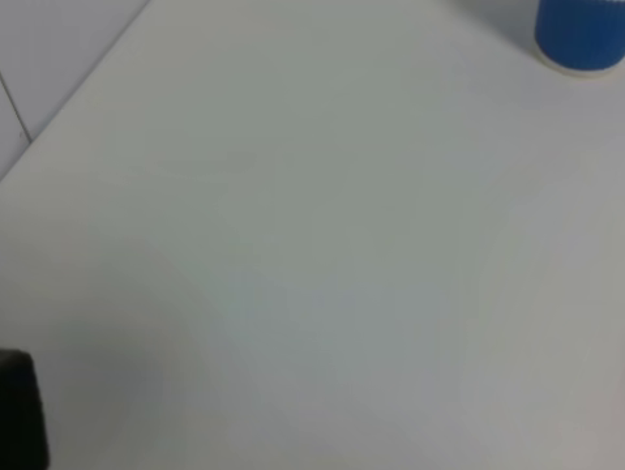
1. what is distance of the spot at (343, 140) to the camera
Its depth is about 0.460m.
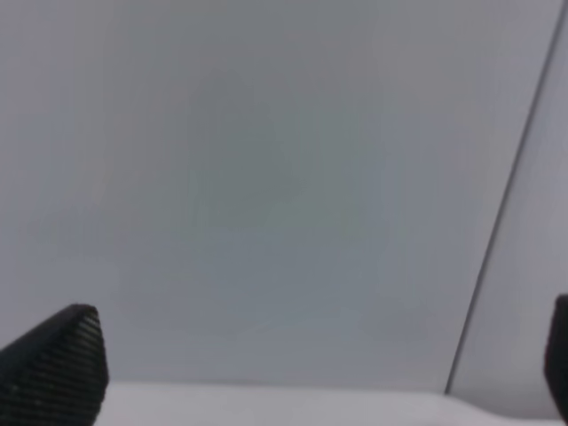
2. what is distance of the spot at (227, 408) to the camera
Its depth is about 0.396m.
